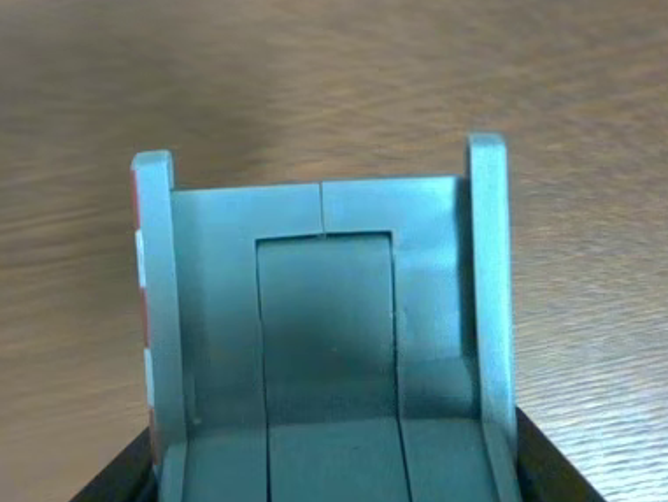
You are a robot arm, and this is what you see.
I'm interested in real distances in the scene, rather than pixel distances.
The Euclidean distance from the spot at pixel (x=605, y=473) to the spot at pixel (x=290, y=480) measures 18.5 cm.
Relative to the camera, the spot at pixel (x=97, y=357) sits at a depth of 21.5 cm.
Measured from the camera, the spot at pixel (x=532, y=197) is 21.5 cm away.
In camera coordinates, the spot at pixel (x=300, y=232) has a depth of 7.3 cm.
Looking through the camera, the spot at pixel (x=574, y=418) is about 21.3 cm away.
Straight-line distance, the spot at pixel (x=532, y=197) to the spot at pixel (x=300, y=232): 16.3 cm.
